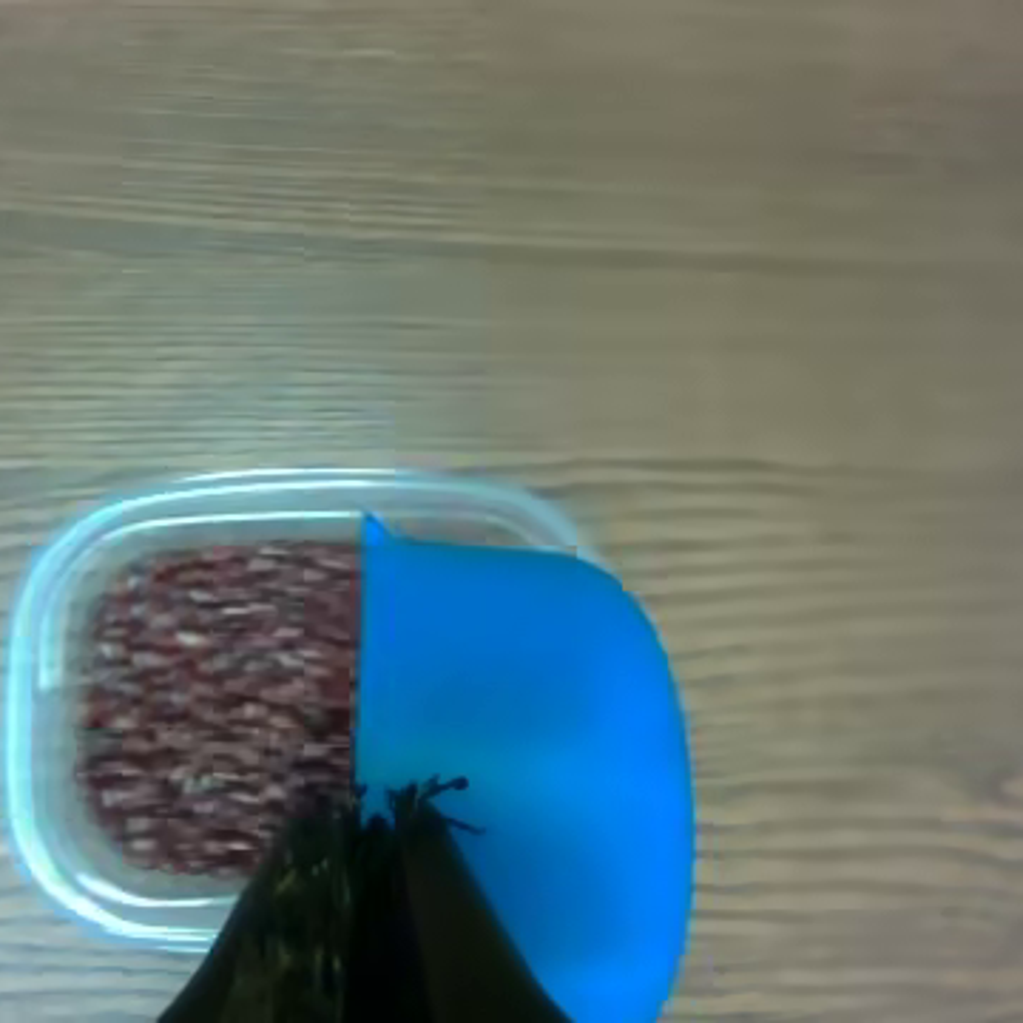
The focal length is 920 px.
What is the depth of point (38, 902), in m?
0.281
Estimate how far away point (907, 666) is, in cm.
33.1
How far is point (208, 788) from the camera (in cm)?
24.7
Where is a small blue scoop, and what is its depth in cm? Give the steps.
Pixel: (518, 697)
Edges: (355, 765), (687, 778)
Size in pixels = √((687 − 355)² + (778 − 765)²) = 332 px
Actual size ≈ 3.9 cm
Distance = focal length × actual size / size in pixels = 920 × 3.9 / 332 = 10.8 cm
